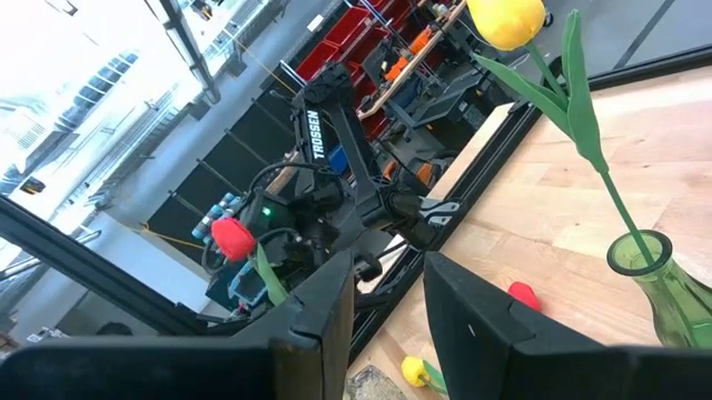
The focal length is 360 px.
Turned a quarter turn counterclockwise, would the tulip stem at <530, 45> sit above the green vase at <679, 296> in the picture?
no

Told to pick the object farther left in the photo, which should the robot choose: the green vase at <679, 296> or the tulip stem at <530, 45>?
the tulip stem

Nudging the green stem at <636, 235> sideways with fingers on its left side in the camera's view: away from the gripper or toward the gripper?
away from the gripper

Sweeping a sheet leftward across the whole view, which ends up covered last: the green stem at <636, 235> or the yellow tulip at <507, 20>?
the yellow tulip

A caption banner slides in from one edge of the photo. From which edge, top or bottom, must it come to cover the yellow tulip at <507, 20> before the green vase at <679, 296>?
top

